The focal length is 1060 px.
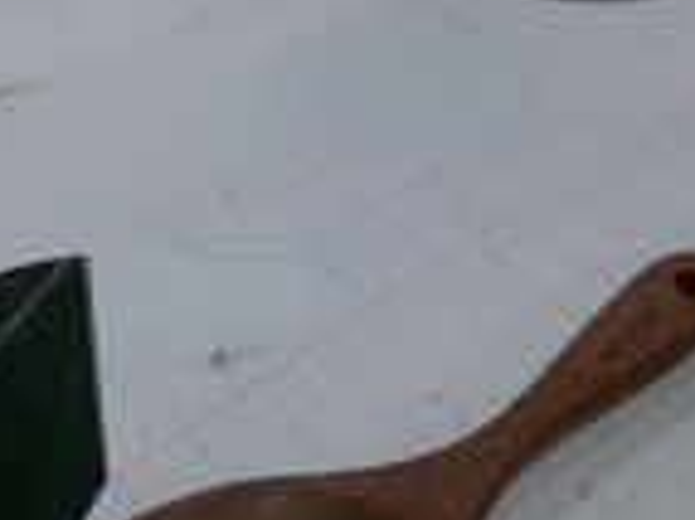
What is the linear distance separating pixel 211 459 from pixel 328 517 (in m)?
0.035

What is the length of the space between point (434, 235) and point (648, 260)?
61 mm

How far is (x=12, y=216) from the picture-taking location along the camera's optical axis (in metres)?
0.277

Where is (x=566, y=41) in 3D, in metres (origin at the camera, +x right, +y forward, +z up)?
(0.077, 0.372, 0.077)

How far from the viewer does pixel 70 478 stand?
3.63 inches

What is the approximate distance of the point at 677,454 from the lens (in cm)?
24.6

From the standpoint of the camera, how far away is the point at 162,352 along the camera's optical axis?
25.0 cm

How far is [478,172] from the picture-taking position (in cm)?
31.3

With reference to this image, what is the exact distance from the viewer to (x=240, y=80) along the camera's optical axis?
0.332m

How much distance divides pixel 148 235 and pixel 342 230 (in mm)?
52

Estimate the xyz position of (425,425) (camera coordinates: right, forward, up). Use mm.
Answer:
(18, 244, -38)

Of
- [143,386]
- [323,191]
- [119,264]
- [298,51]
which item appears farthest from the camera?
[298,51]

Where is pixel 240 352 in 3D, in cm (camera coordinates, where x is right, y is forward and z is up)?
(-2.5, 25.3, -2.2)

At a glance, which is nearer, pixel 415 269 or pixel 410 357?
pixel 410 357

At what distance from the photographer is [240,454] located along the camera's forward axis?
232 mm

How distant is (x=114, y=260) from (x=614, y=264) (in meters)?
0.135

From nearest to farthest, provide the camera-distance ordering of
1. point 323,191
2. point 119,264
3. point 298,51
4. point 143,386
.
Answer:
point 143,386 → point 119,264 → point 323,191 → point 298,51

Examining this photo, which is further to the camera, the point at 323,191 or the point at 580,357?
the point at 323,191

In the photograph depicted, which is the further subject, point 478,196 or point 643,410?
point 478,196

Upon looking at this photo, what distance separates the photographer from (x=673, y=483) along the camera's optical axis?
0.240 meters

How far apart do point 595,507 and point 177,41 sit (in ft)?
0.654

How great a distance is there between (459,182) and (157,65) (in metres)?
0.102

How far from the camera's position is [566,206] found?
0.307m
